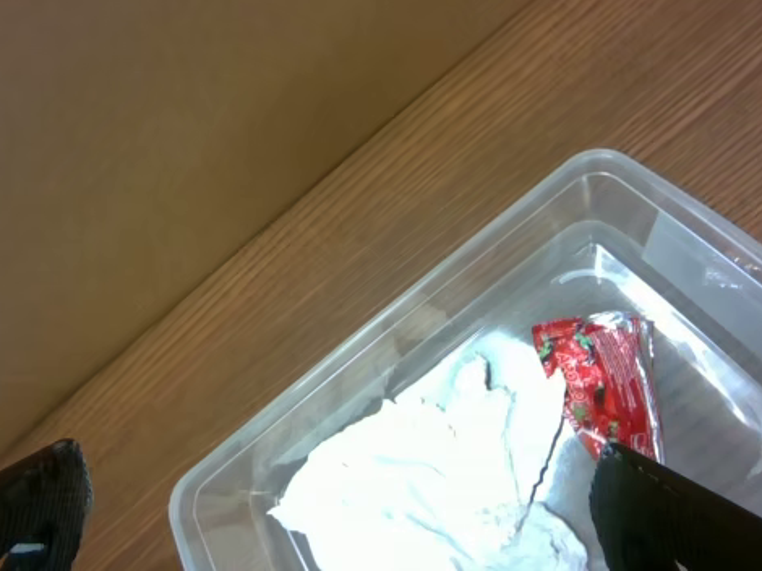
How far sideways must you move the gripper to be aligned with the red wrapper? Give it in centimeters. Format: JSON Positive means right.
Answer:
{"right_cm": 15.1}
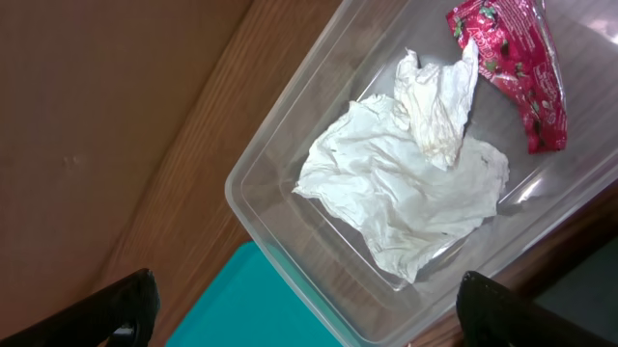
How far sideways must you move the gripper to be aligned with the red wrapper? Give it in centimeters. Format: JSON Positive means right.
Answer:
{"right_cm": 15.4}
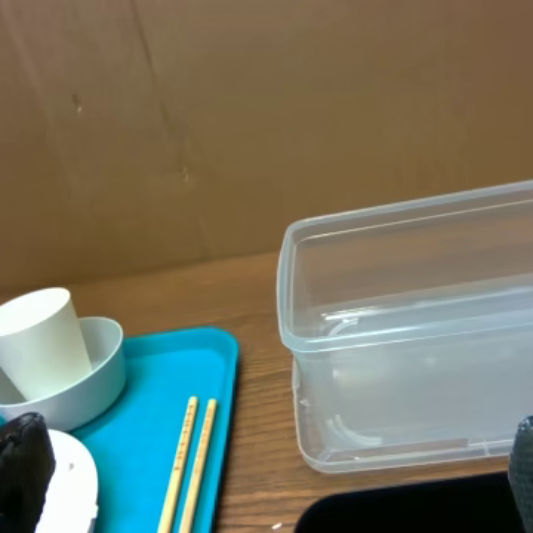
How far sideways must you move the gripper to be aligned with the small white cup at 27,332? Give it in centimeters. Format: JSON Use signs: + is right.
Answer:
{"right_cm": -19.6}
